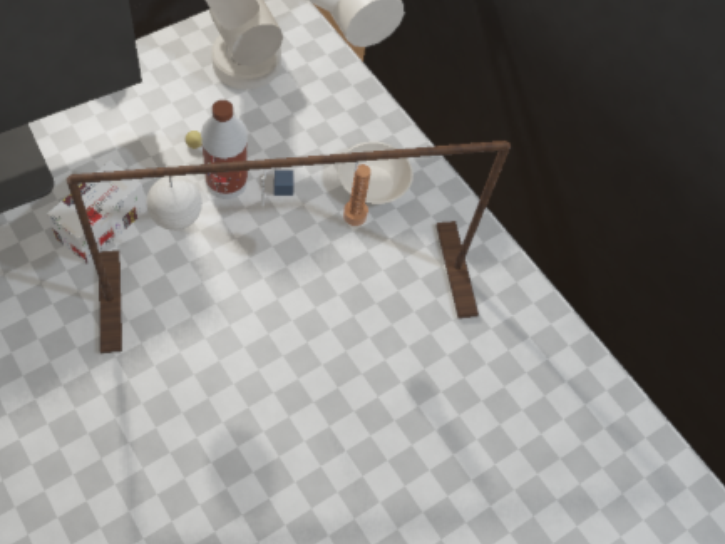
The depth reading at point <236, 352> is 1.24 metres.
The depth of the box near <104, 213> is 1.24 metres.
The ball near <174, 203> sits 1.03 metres from the camera.
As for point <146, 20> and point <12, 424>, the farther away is point <146, 20>.
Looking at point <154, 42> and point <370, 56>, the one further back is point <370, 56>.
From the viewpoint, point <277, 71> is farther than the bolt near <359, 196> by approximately 0.38 metres.
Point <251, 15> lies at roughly 1.36 metres from the camera.
